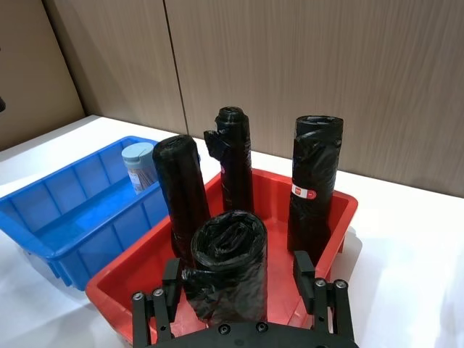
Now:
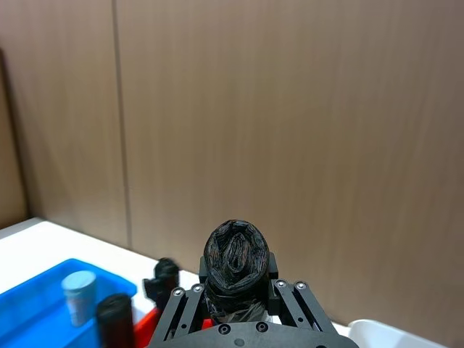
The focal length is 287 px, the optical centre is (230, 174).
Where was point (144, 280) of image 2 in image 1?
[205, 134]
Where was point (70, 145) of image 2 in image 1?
[108, 20]
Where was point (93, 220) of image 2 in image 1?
[146, 107]
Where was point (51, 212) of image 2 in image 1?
[107, 108]
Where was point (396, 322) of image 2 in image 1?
out of view
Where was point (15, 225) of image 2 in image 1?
[76, 123]
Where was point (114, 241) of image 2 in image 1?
[171, 128]
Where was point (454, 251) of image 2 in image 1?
out of view
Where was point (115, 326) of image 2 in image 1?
[178, 167]
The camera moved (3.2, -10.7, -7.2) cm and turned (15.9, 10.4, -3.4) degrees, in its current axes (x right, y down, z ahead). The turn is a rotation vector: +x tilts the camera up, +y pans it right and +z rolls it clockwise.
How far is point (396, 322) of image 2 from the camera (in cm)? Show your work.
In image 1: out of view, so can't triangulate
Depth ≈ 47.1 cm
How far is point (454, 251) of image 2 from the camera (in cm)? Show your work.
In image 1: out of view, so can't triangulate
Depth ≈ 40.9 cm
